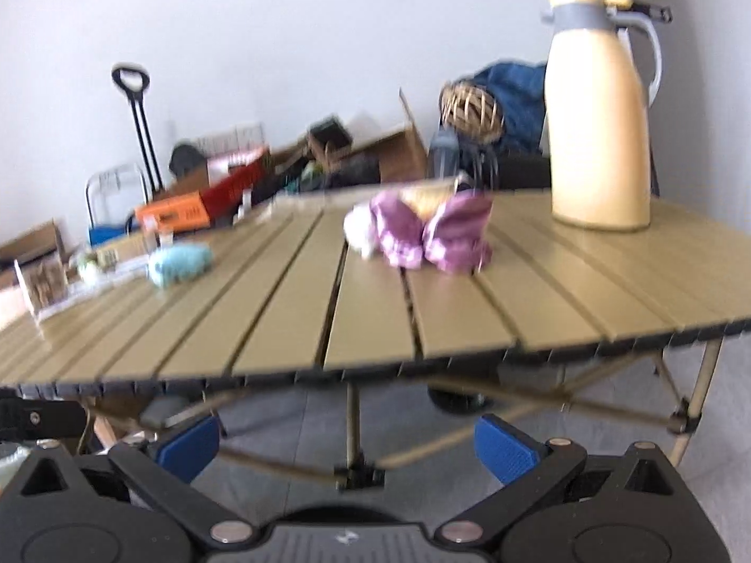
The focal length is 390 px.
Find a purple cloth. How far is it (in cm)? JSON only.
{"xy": [451, 242], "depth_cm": 32.7}
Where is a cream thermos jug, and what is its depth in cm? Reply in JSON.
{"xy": [595, 94], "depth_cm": 33.2}
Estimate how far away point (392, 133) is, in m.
0.770
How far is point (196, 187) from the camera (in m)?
1.030
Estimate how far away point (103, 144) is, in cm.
117.2
